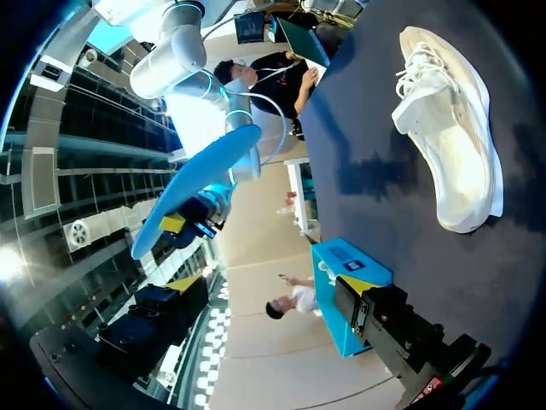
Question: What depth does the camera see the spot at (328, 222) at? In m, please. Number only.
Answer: 0.86

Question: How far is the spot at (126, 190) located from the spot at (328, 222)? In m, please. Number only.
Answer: 5.71

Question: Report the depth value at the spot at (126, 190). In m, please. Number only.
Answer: 4.13

